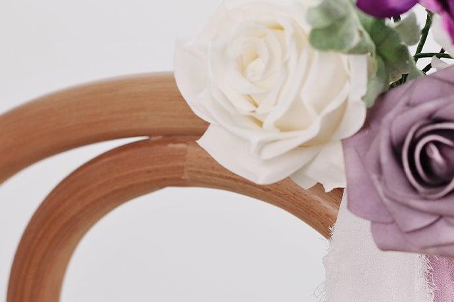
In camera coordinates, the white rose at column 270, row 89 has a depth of 69cm.
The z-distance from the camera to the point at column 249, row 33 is 70cm.
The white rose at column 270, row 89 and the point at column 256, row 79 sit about 1cm from each other.
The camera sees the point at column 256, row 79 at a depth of 70cm.
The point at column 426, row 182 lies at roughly 69cm from the camera.
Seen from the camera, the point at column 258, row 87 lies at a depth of 70cm.
